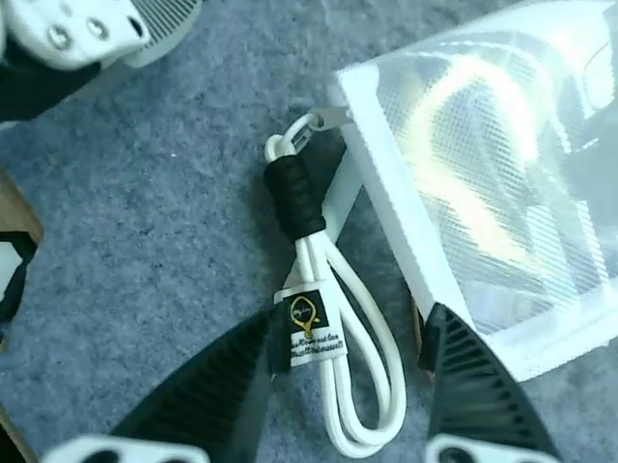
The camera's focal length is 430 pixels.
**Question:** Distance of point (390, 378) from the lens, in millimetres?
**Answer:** The depth is 171 mm.

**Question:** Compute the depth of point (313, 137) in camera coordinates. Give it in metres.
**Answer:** Close to 0.184 m.

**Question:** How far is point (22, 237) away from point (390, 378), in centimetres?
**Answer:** Approximately 15.5 cm.

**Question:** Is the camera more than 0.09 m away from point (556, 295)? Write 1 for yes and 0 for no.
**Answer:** 1

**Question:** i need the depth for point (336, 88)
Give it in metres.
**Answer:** Roughly 0.154 m from the viewpoint.

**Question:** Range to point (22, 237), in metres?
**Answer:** Its depth is about 0.172 m.

